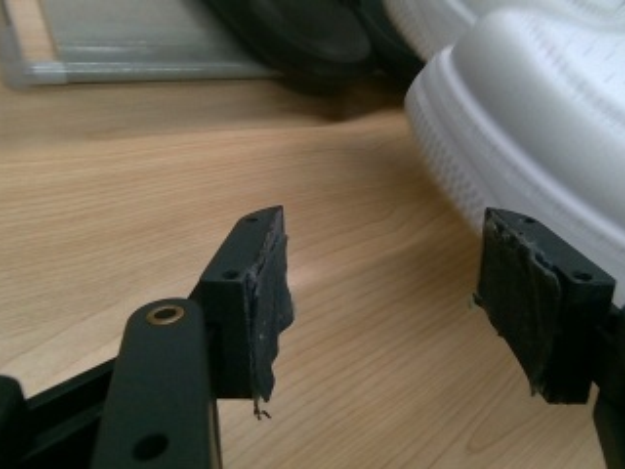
Out of the point at 291,442 and the point at 77,120, the one further from the camera is the point at 77,120.
The point at 254,110 appears at a camera distance of 10.8 inches.
The actual distance between the point at 98,413 and the point at 291,442 is close to 4.9 inches.
The distance between the lens and the point at 411,212 is 10.7 inches.
The point at 499,387 sits 8.7 inches from the camera.
Of the two, the point at 98,413 and the point at 403,450, the farther is the point at 403,450.
The direct distance between the point at 77,120 and the point at 411,212 works out to 7.7 inches.
